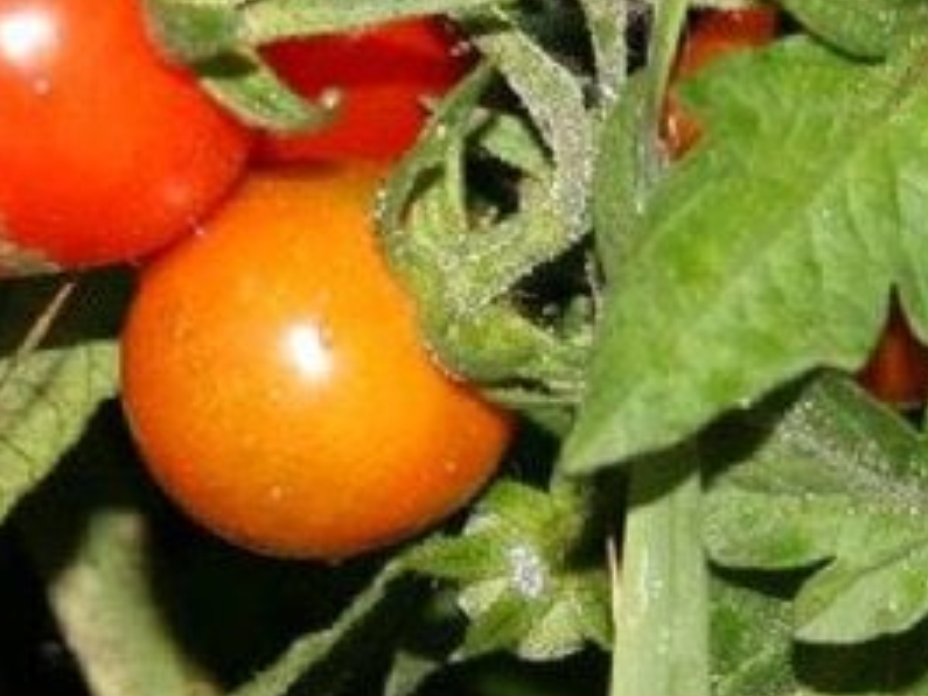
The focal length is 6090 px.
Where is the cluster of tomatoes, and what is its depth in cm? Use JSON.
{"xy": [22, 75], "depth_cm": 37.7}
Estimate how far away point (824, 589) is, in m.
0.38
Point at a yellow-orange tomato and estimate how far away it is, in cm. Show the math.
Location: (299, 375)
Opposite edges: (208, 218), (390, 543)
Apparent size = sqrt((390 - 208)^2 + (543 - 218)^2) = 372 px
Physical size: about 2.4 cm
Depth = focal length * physical size / apparent size = 6090 * 2.4 / 372 = 39.3 cm
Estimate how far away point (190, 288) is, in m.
0.39
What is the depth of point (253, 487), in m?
0.39
